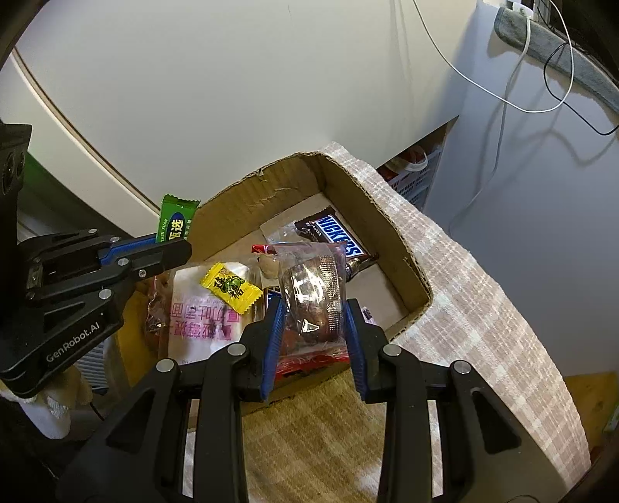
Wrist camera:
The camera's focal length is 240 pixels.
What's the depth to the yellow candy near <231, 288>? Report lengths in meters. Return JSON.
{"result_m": 0.184}
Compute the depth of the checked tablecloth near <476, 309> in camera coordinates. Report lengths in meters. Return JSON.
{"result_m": 0.172}
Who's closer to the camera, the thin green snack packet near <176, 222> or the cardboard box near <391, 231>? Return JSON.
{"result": "thin green snack packet"}
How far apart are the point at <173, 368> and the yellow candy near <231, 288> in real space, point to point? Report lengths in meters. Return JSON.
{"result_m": 0.121}
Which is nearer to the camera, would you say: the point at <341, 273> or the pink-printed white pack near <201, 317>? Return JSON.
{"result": "point at <341, 273>"}
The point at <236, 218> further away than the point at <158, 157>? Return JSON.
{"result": true}
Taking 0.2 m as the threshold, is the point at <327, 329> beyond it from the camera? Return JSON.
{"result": false}
